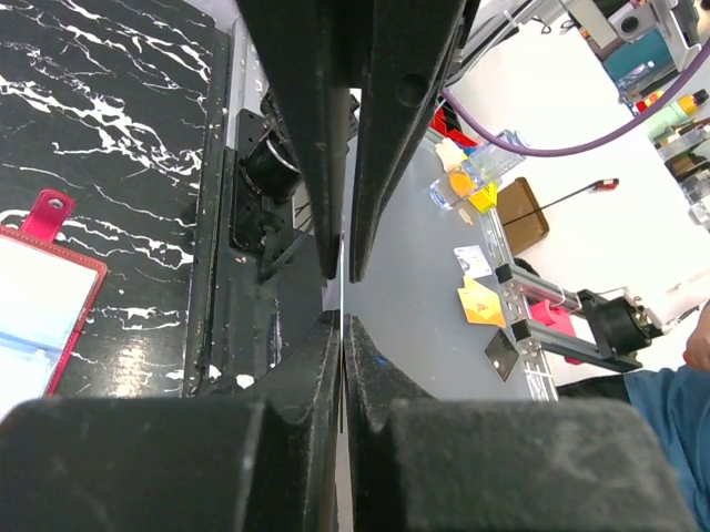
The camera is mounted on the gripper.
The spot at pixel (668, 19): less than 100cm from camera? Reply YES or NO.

YES

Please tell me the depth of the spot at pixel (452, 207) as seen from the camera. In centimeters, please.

Somewhere near 75.7cm.

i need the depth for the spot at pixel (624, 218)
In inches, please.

Its depth is about 84.7in.

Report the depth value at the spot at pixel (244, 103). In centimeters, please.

53.8cm.

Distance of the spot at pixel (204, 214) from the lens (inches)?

Close to 16.5in.

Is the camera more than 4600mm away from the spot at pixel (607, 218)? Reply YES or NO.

NO

